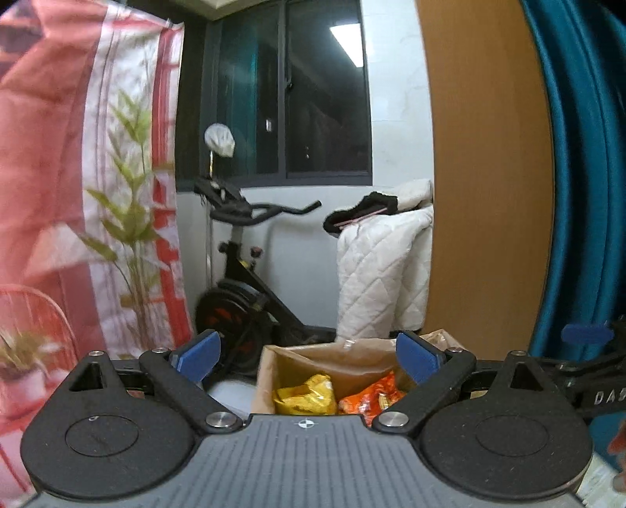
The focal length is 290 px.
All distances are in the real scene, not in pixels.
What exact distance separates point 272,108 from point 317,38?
20.35 inches

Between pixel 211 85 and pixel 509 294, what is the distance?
1916 mm

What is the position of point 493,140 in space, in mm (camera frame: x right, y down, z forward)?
(433, -281, 523)

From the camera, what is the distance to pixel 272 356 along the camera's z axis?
40.9 centimetres

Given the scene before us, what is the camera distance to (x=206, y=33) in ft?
4.863

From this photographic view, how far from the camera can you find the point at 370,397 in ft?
1.347

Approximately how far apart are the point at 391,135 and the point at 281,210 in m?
0.615

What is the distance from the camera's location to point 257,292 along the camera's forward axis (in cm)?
120.1

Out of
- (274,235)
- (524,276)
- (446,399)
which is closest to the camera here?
(446,399)

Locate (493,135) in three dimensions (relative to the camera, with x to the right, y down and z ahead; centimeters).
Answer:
(43.5, -29.5, 51.9)

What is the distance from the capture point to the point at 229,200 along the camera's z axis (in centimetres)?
122.8

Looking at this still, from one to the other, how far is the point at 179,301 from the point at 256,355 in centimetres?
46.6

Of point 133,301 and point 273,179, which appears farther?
point 273,179

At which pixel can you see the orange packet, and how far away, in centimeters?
[372, 397], 40.9 centimeters

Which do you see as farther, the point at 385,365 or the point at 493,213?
the point at 493,213

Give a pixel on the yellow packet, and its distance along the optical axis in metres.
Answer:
(305, 395), 0.385 metres

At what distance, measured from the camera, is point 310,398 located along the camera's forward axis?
37.5cm

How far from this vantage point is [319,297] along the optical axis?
4.975ft

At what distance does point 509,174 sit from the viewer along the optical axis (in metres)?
0.520
